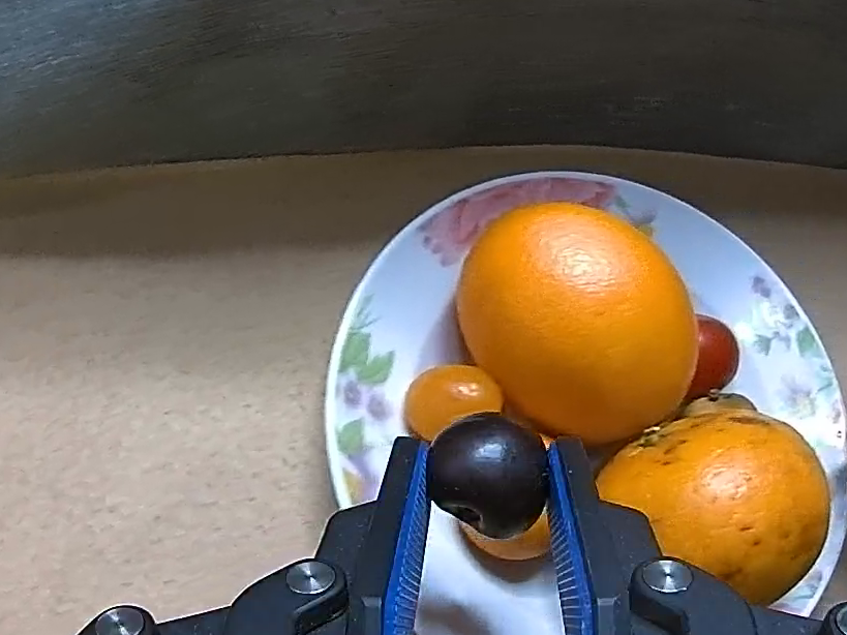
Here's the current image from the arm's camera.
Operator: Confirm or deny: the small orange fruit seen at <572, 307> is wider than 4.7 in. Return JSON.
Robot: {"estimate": false}
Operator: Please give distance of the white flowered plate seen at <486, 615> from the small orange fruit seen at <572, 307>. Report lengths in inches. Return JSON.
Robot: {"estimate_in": 3.4}
